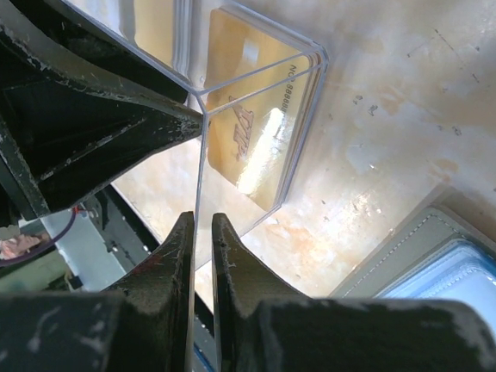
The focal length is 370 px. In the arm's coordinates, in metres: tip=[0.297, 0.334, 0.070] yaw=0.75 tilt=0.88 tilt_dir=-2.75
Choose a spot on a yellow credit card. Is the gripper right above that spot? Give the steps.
Yellow credit card: at (252, 127)
Going straight down, the gripper lands at: (285, 172)
Gap right in the image ≈ -0.016 m
Gap up in the image ≈ 0.021 m
Image right, in the arm's axes = (cos(yaw), sin(yaw)) = (cos(0.75), sin(0.75)) = (0.732, 0.682)
Image up, in the arm's axes = (-sin(yaw), cos(yaw)) = (-0.682, 0.732)
Move = gap right × image right + gap up × image up = -0.016 × (0.732, 0.682) + 0.021 × (-0.682, 0.732) = (-0.026, 0.004) m
Goal = tip + move = (0.297, 0.334) + (-0.026, 0.004) = (0.271, 0.338) m
Distance to move = √((-0.026)² + 0.004²) = 0.026 m
Lined up (within 0.02 m)? 0.026 ≥ 0.02, so no
